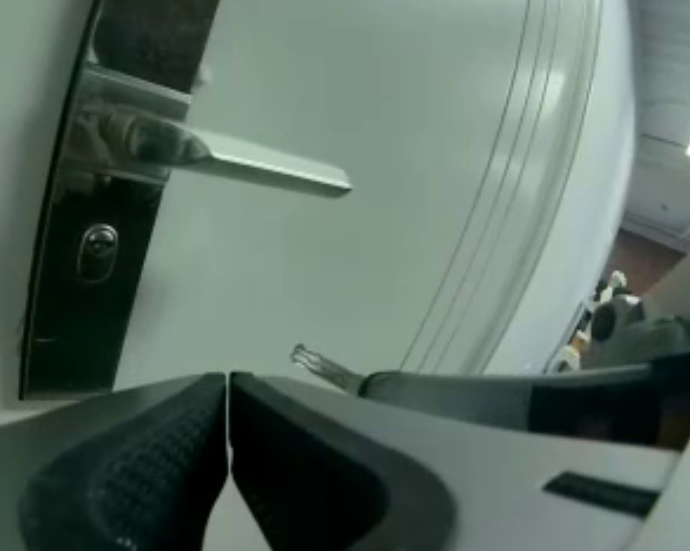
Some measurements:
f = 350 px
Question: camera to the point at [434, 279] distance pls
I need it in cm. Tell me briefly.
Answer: Around 51.9 centimeters.

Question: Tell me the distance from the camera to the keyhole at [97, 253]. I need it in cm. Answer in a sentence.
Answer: The depth is 16.9 centimeters.

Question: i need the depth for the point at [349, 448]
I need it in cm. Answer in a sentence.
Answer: The depth is 7.4 centimeters.

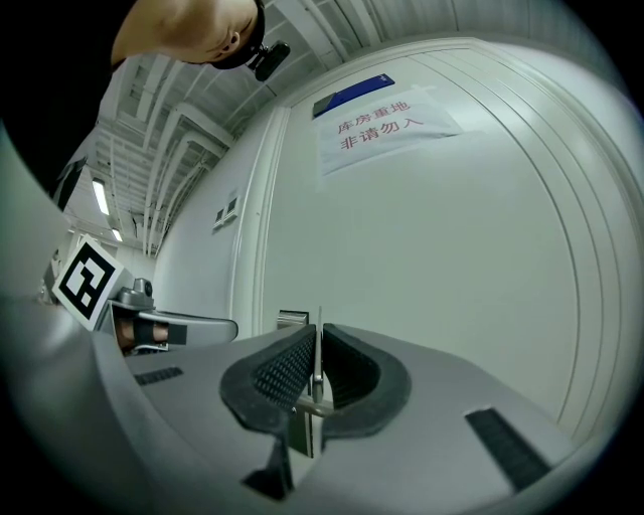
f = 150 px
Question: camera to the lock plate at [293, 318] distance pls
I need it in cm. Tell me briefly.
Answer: Around 25.9 centimeters.

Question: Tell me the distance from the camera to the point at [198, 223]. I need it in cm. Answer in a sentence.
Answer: The depth is 79.0 centimeters.

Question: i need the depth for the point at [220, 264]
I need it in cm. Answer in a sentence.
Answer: The depth is 46.5 centimeters.

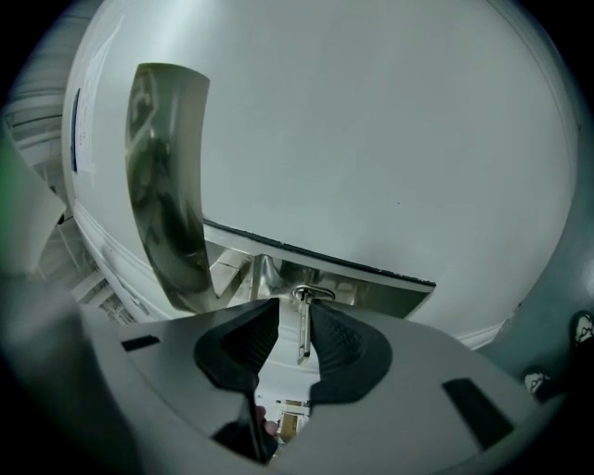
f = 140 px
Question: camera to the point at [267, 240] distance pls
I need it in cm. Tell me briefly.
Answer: Around 11.0 centimeters.

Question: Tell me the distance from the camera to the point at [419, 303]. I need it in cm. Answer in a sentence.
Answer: The depth is 11.1 centimeters.

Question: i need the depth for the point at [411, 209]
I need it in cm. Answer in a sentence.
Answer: The depth is 8.1 centimeters.

